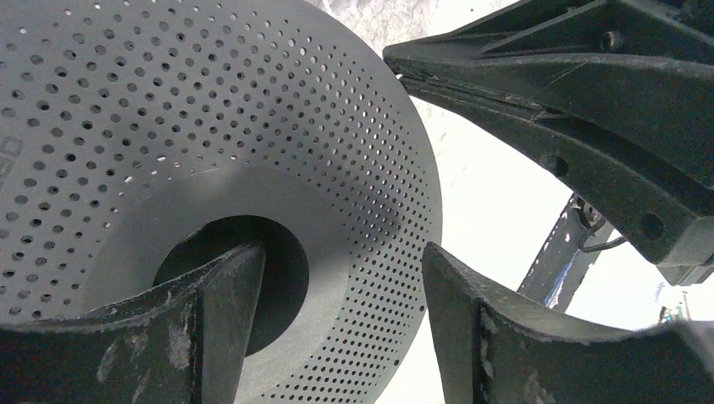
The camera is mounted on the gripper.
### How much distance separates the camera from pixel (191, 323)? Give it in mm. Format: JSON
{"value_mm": 85}

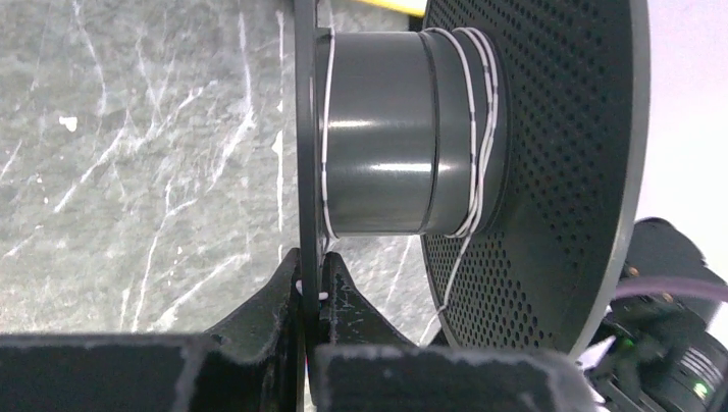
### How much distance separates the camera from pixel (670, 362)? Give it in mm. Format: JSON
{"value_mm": 313}

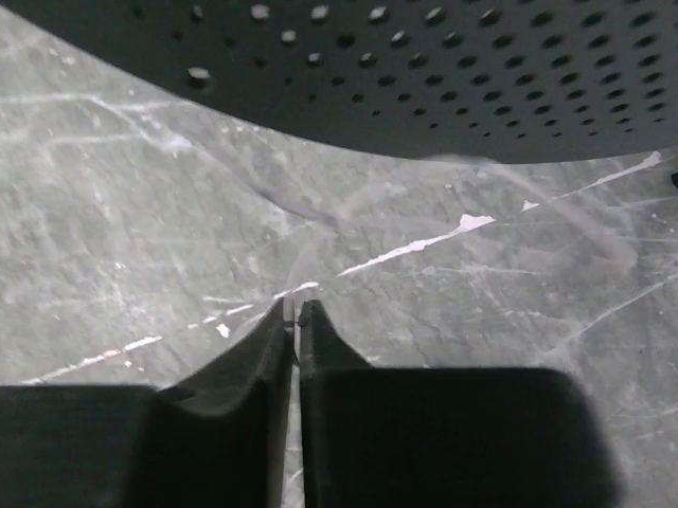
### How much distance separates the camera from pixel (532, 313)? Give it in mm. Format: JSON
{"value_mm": 279}

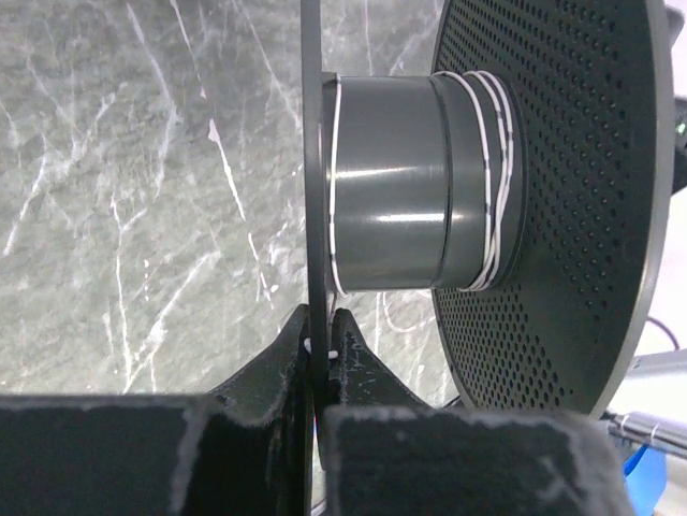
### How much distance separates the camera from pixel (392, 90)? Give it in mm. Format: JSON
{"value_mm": 153}

